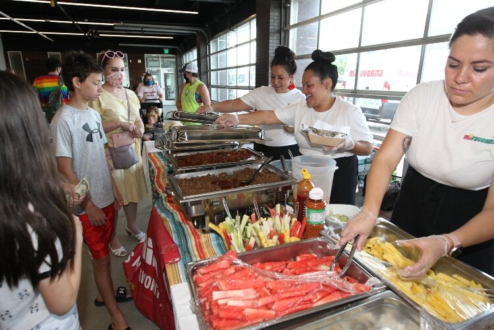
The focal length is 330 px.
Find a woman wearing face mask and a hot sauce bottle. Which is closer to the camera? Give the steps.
Woman wearing face mask: pixel (119, 123), depth ≈ 221.0 cm
Hot sauce bottle: pixel (315, 213), depth ≈ 126.0 cm
Depths: 126.0 < 221.0
Closer: hot sauce bottle
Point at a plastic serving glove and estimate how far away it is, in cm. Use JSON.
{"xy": [427, 255], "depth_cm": 103.1}
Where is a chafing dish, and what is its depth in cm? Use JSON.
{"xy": [233, 197], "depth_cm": 147.4}
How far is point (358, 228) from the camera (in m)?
1.14
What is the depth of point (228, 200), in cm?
147.9
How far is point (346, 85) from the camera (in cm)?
376.9
